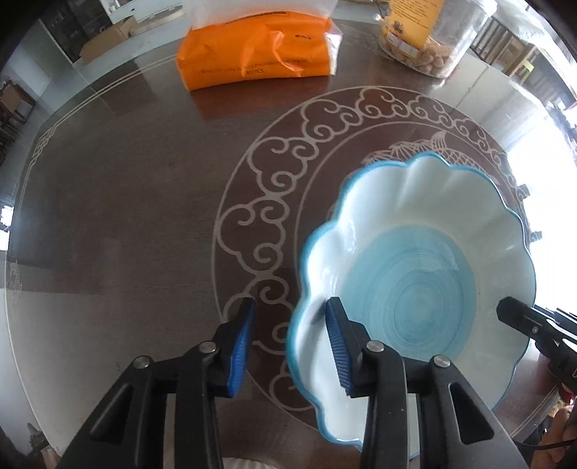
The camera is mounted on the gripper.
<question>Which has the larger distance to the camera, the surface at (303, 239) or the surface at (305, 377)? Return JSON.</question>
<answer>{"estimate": "surface at (303, 239)"}</answer>
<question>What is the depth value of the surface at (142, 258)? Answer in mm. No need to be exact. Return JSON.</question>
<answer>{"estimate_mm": 145}</answer>
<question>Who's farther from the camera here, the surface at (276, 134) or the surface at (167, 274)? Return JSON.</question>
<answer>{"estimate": "surface at (276, 134)"}</answer>
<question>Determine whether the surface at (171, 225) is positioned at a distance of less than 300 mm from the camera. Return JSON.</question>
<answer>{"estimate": true}</answer>
